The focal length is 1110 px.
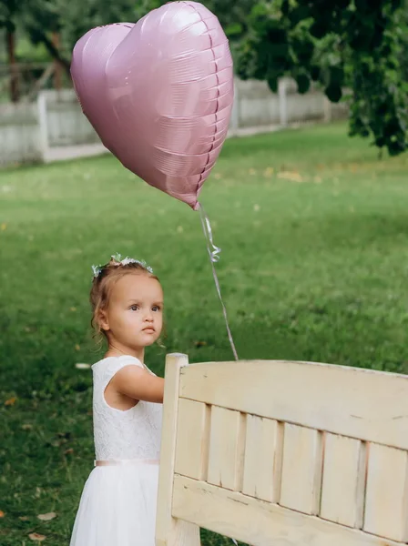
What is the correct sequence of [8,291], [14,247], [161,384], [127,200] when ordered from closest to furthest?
[161,384], [8,291], [14,247], [127,200]

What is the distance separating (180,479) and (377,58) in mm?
6606

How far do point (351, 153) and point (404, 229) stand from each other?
387 inches

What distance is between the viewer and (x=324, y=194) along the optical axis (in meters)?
15.0

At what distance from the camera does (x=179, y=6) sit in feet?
10.5

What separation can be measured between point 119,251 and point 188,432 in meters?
8.40

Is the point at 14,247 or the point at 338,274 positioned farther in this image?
the point at 14,247

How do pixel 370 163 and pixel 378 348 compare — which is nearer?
pixel 378 348

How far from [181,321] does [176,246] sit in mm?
3218

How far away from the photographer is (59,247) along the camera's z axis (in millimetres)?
10859

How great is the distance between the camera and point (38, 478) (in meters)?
4.79

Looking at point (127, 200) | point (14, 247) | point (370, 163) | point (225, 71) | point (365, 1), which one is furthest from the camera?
point (370, 163)

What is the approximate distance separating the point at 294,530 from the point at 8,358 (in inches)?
192

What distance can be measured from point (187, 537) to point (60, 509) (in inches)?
87.6

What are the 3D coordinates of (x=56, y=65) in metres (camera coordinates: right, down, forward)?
(-3.89, -5.50, 29.28)

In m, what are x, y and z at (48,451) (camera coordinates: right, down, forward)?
(-0.72, 0.83, 5.12)

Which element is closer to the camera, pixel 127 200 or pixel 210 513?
pixel 210 513

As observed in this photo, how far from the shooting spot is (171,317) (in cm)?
779

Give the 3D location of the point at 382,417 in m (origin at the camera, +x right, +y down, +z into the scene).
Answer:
(0.31, 0.25, 1.90)

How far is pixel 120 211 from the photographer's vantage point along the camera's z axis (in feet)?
44.4

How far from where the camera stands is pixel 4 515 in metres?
4.39

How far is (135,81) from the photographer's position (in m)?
3.14

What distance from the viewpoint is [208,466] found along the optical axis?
2.21m
